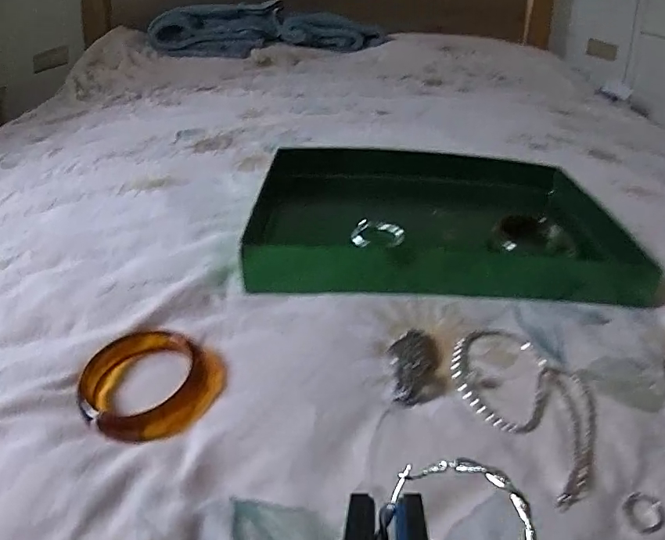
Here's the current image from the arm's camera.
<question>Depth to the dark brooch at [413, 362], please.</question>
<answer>10.0 inches</answer>
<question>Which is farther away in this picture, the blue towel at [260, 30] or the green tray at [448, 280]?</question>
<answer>The blue towel</answer>
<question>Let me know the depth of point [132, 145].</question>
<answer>26.3 inches</answer>
